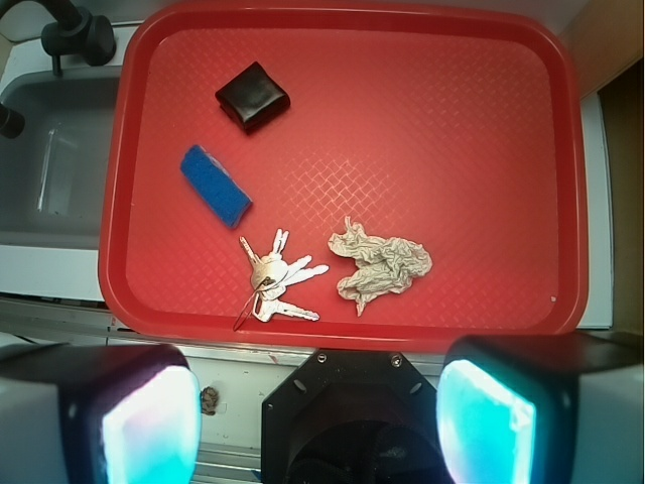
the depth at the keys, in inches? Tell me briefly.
Roughly 10.9 in.
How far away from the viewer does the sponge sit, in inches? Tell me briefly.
Its depth is about 10.6 in.
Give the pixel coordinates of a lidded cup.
I'd need a view that shows the lidded cup, and this one doesn't.
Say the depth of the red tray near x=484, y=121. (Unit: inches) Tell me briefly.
It's 11.4 in away.
